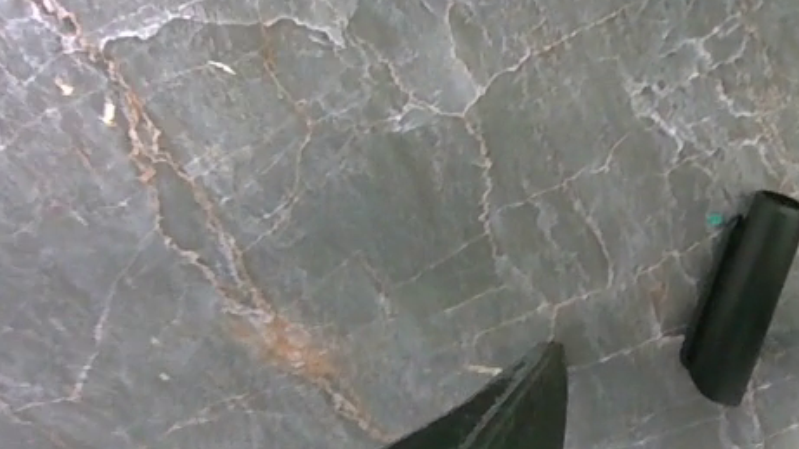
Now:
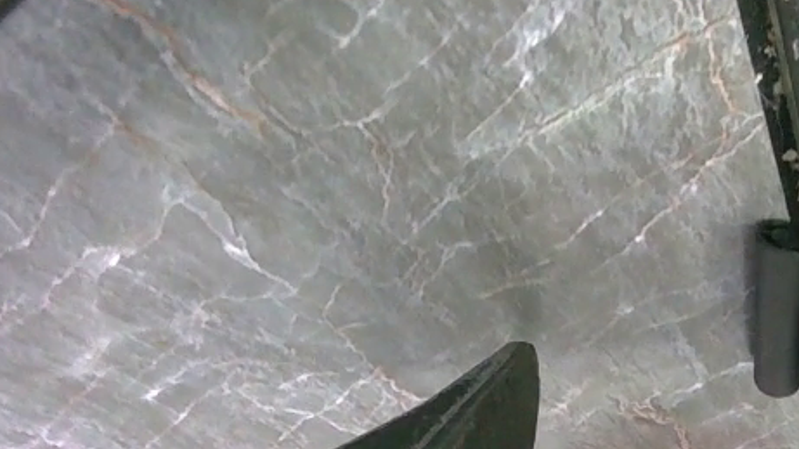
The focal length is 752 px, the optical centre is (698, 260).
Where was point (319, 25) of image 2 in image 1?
out of view
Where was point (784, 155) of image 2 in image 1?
out of view
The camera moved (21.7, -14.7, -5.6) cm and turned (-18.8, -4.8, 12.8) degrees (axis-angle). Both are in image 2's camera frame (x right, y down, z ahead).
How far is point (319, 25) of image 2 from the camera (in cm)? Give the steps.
In image 1: out of view, so can't triangulate
Estimated depth ≈ 11.0 cm
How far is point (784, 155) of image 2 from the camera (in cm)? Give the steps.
In image 1: out of view, so can't triangulate
Estimated depth ≈ 13.4 cm
